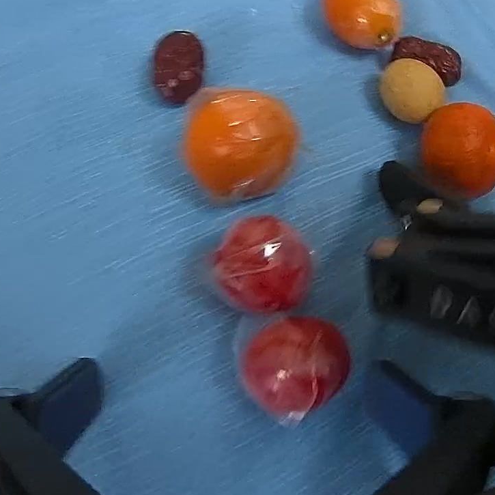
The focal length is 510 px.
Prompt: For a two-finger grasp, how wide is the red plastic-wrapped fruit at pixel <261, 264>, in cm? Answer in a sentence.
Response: The red plastic-wrapped fruit at pixel <261, 264> is approximately 3 centimetres in width.

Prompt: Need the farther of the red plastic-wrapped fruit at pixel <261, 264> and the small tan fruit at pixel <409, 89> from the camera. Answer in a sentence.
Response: Between the red plastic-wrapped fruit at pixel <261, 264> and the small tan fruit at pixel <409, 89>, the one lying at greater depth is the small tan fruit.

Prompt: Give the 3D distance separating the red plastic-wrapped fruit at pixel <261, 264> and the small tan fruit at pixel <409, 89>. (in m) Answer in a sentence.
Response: The estimated distance from the small tan fruit at pixel <409, 89> to the red plastic-wrapped fruit at pixel <261, 264> is 0.09 metres.

